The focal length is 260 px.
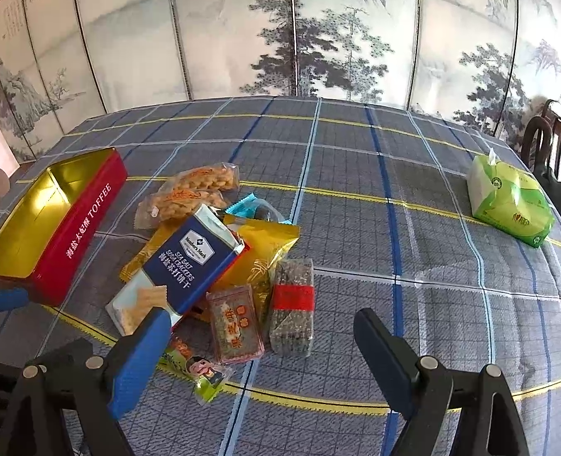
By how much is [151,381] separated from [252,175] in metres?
0.254

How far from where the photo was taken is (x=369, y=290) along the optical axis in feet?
0.657

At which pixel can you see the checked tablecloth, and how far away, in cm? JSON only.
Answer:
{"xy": [349, 208], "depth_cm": 27.1}

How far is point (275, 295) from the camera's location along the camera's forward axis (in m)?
0.163

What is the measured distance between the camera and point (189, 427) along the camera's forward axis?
125 mm

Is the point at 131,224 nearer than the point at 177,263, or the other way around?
the point at 177,263

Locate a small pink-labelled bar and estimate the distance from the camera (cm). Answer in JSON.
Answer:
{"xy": [235, 324], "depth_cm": 15.7}

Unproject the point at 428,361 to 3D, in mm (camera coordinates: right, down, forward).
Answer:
(51, 44, 67)

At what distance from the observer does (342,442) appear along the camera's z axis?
119 millimetres

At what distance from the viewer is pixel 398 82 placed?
0.855 m

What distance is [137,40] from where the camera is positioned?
30.58 inches

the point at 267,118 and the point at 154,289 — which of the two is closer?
the point at 154,289

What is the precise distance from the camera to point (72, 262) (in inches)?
8.18

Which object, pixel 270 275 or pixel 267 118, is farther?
pixel 267 118

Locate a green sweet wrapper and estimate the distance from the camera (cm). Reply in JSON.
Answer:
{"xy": [199, 370], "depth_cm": 13.7}

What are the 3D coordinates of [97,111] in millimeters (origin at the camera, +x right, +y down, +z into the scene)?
(-975, -653, 1014)

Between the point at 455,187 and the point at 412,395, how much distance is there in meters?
0.342

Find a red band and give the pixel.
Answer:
[293, 303]

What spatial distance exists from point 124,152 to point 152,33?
0.840 m

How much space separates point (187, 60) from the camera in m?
0.881

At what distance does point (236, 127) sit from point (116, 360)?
423 mm
